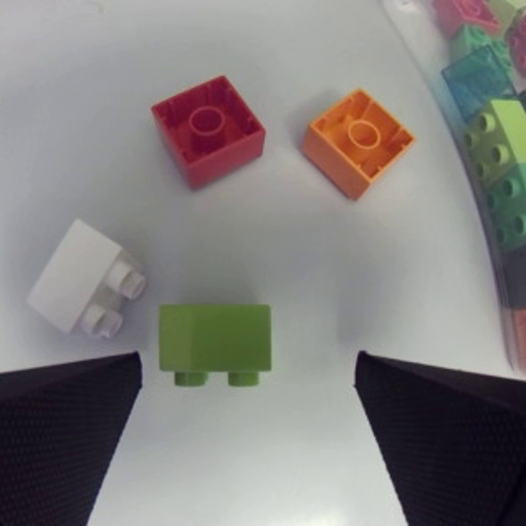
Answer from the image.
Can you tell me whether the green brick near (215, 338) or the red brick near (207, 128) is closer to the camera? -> The green brick.
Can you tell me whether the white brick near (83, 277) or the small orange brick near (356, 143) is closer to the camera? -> The white brick.
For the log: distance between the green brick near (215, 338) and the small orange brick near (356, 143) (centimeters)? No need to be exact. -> Approximately 9 centimeters.
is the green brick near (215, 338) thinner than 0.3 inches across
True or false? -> False.
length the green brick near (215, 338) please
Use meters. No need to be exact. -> Approximately 0.03 meters.
